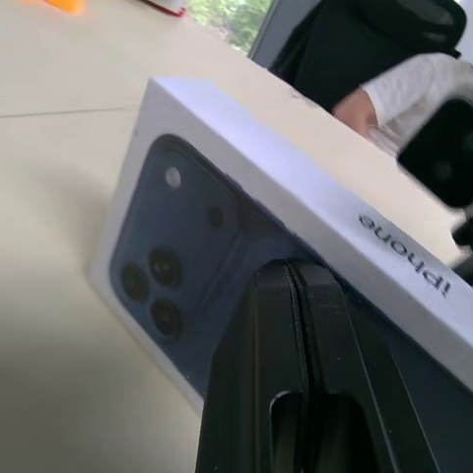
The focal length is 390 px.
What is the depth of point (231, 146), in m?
0.107
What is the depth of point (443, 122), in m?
0.160
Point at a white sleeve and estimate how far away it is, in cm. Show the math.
Location: (395, 91)
Endpoints: (373, 104), (434, 70)
Apparent size = sqrt((434 - 373)^2 + (104 - 70)^2) = 70 px
Real size: about 17.6 cm
Depth = focal length * real size / apparent size = 390 * 17.6 / 70 = 98.1 cm
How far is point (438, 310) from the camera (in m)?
0.088
